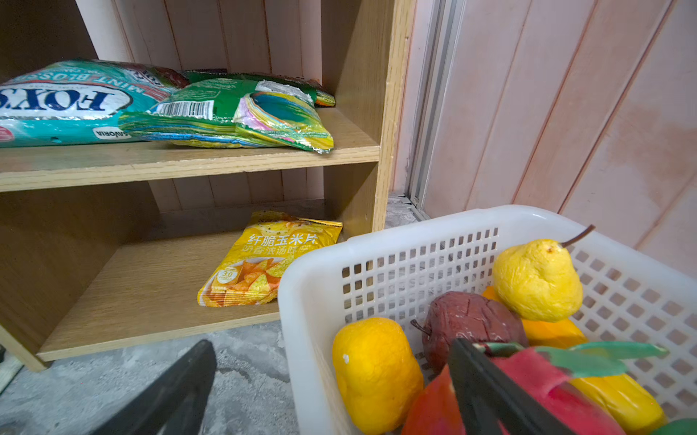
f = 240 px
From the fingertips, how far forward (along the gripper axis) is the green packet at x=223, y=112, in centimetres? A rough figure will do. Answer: Roughly 11 centimetres
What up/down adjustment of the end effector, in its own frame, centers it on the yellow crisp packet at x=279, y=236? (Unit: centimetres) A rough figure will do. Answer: 7 centimetres down
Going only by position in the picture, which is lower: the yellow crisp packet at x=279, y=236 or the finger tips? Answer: The finger tips
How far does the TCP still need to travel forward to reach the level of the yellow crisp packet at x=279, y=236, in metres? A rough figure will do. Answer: Roughly 0.20 metres
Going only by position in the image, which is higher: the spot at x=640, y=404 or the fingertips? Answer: The fingertips
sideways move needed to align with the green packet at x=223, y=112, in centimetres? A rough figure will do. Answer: 7 centimetres left
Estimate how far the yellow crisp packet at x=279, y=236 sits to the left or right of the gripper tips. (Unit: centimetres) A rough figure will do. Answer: 6 centimetres left
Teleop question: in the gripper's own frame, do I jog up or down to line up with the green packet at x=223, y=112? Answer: Up
